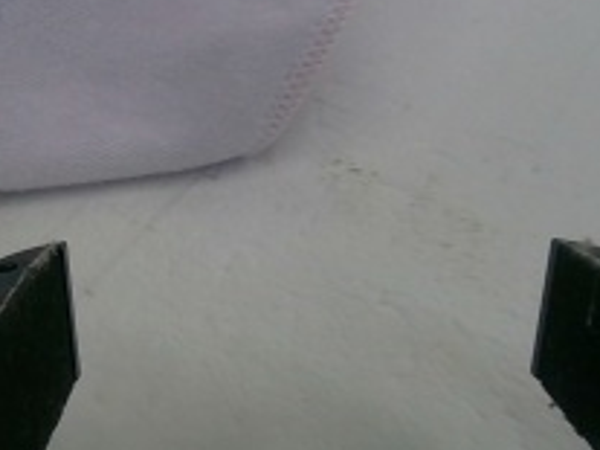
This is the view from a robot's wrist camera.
Depth-wise, which is further back, the spot at (372, 306) or the spot at (392, 33)?
The spot at (392, 33)

Camera-to-spot at (10, 140) range (m)?
0.157 m

Estimate the camera's range to the spot at (482, 190). I need it in m.
0.175 m

Which sits further from the lens, the spot at (404, 123) or the spot at (186, 436)?
The spot at (404, 123)

need distance the spot at (372, 306) to the spot at (186, 436)
I need it in m.
0.052 m

So is the spot at (407, 190) further from the camera than 0.2 m, would you say? Write 1 for yes and 0 for no.
0

How far is it from the spot at (10, 140) over to the spot at (404, 123) (m)?
0.111 m

